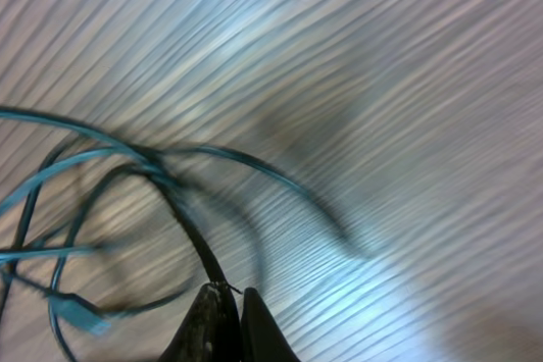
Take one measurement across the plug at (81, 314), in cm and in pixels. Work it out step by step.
Real size ~ 4.9 cm
Endpoints: (52, 294), (105, 330)
Apparent size = sqrt((105 - 52)**2 + (330 - 294)**2) = 64 px
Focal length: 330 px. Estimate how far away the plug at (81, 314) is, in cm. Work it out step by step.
Distance from the camera = focal length * real size / apparent size = 330 * 4.9 / 64 = 25.3 cm
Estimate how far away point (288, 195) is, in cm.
20.6
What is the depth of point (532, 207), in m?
0.20
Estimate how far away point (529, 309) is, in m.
0.22
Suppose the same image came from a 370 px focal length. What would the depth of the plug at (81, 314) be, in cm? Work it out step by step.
Distance from the camera = focal length * real size / apparent size = 370 * 4.9 / 64 = 28.3 cm
